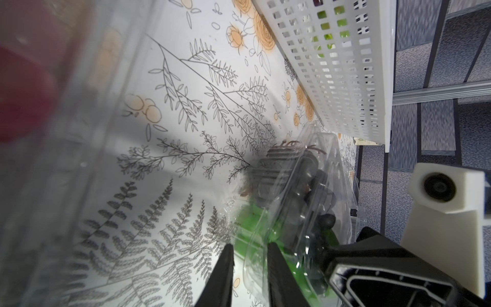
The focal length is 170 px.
Query: To point directly at the white perforated basket at pixel (335, 36), which way does the arm need to shift in the wrist camera view, upward or downward?
a) down
b) up
Result: b)
Query: To grab the white perforated basket at pixel (335, 36), do I steer left or right?
a) left
b) right
Result: b)
Query: How far is the white perforated basket at pixel (335, 36) beyond where the jaws currently end, along the gripper axis?
a) 18.6 inches
b) 4.6 inches
c) 9.3 inches
Result: b)
